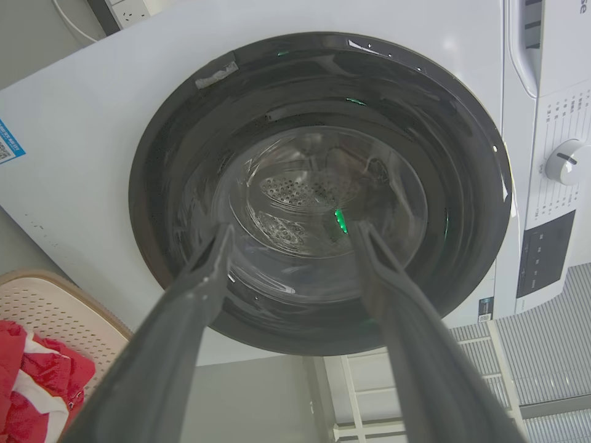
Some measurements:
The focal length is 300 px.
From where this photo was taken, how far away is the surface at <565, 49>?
321 millimetres.
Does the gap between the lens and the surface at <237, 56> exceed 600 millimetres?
No.
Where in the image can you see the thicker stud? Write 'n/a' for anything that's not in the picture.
n/a
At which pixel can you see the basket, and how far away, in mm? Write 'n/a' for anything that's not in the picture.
<47, 301>, 416 millimetres
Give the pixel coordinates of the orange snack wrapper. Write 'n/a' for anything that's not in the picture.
n/a
